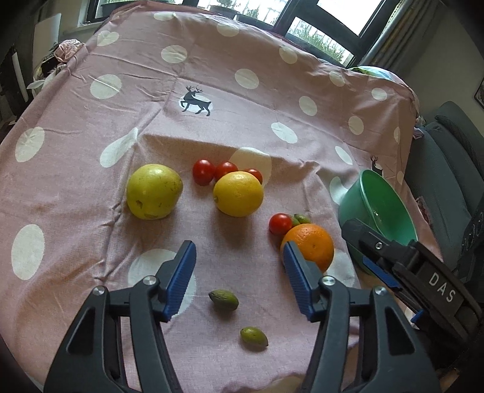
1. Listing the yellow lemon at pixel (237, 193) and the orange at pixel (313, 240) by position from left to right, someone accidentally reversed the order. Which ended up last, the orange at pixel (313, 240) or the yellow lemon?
the yellow lemon
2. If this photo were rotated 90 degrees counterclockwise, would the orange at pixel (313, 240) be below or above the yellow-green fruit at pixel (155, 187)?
above
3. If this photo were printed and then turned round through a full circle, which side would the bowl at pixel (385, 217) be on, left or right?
right
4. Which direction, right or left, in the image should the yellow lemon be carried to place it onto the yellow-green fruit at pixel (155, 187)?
left
